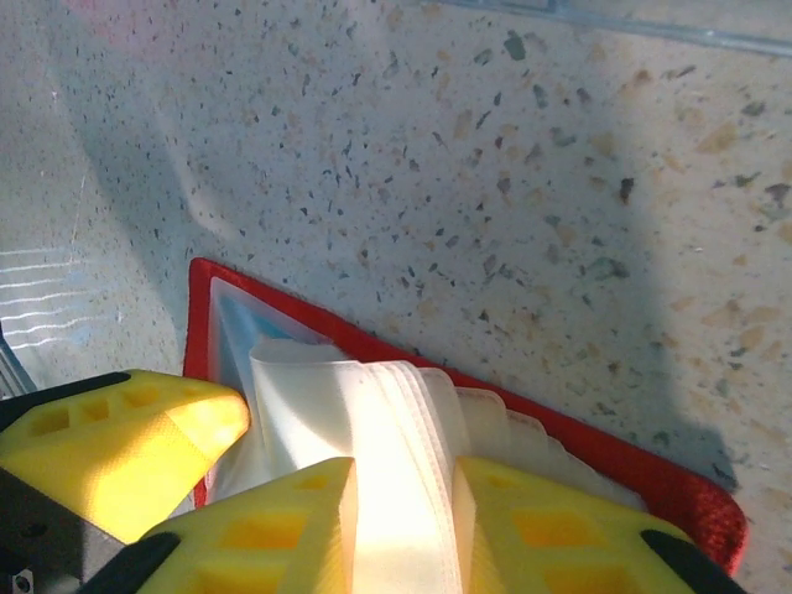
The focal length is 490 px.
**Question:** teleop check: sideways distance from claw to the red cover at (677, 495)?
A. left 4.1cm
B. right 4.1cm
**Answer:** B. right 4.1cm

